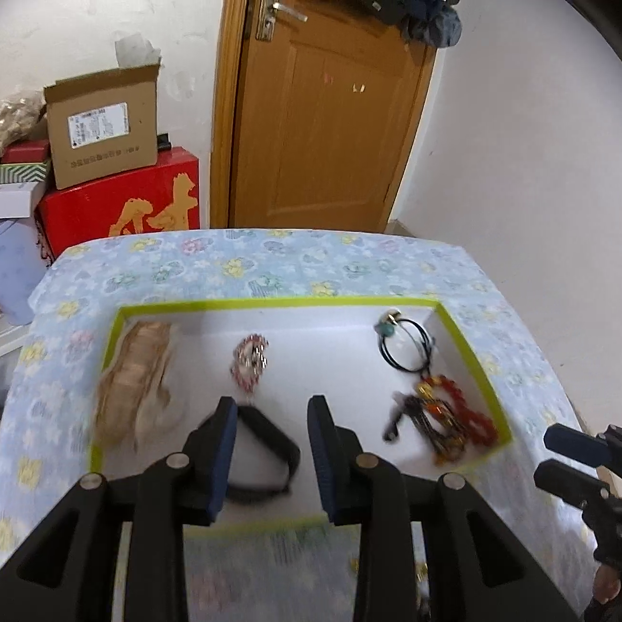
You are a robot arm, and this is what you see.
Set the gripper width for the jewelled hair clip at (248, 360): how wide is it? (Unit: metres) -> 0.026 m
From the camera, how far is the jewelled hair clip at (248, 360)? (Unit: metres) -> 0.208 m
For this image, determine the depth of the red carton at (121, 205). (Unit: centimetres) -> 57.7 cm
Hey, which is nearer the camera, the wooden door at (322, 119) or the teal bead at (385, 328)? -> The teal bead
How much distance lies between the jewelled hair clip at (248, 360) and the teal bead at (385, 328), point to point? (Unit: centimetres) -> 12.4 cm
